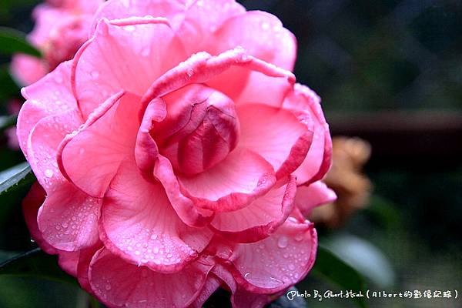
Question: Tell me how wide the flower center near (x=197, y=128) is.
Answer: 2.3 centimeters

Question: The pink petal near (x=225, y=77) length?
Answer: 4.2 centimeters

